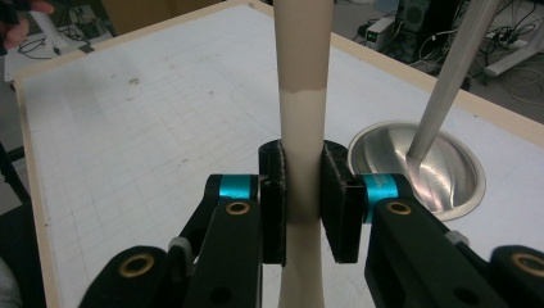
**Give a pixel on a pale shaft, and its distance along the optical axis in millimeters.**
(302, 148), 90 mm

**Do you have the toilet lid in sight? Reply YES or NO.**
NO

